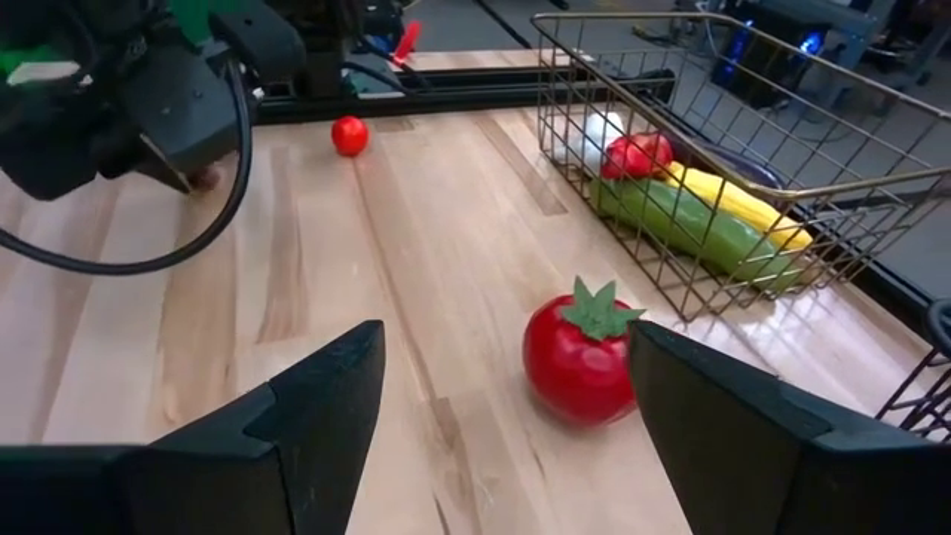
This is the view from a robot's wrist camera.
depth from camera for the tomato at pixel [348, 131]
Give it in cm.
43.4 cm
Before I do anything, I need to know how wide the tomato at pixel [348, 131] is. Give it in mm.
32 mm
